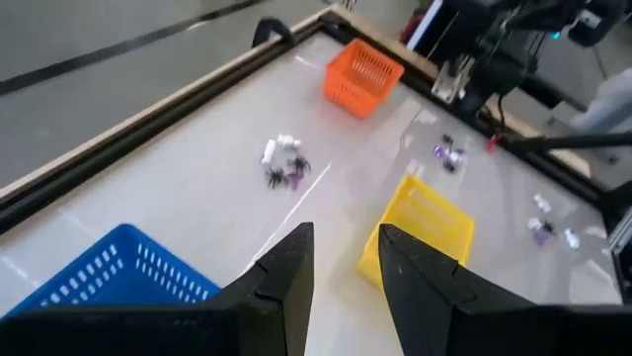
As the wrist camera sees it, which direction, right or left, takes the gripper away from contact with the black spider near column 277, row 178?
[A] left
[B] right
[B] right

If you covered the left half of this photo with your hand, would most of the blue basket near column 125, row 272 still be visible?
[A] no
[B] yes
[A] no

